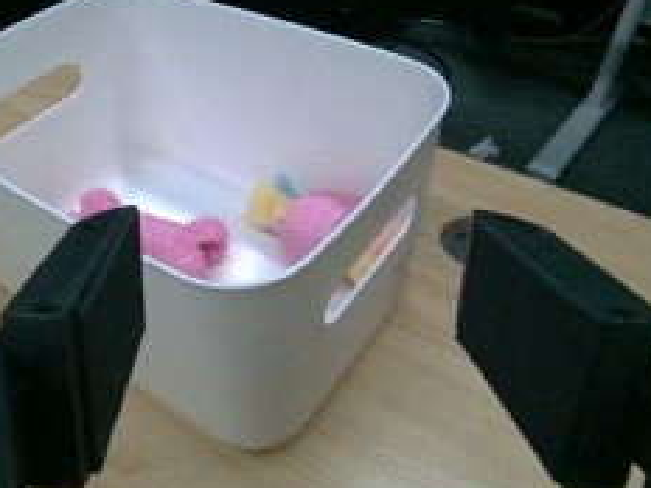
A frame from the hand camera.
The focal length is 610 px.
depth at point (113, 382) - 8.3 centimetres
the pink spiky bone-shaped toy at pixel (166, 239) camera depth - 37.9 centimetres
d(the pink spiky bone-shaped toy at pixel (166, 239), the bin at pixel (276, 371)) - 15.7 centimetres
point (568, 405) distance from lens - 8.2 centimetres
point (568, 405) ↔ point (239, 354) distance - 17.2 centimetres
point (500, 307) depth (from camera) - 9.7 centimetres
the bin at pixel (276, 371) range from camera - 25.6 centimetres
